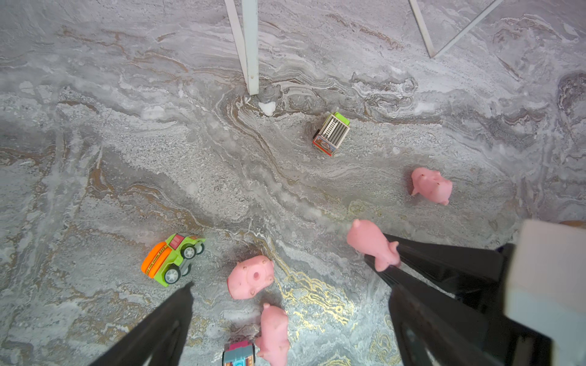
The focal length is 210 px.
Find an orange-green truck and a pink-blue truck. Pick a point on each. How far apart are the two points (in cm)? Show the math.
Orange-green truck: at (172, 258), depth: about 18.8 cm
Pink-blue truck: at (239, 353), depth: about 18.3 cm
Difference across the image: about 10.0 cm
Depth difference = 18.8 - 18.3 = 0.5 cm
Distance = sqrt(difference across the image^2 + depth difference^2) = sqrt(10.0^2 + 0.5^2) = 10.0 cm
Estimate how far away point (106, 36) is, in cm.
23.8
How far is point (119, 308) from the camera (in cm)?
19.6
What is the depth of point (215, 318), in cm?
20.8
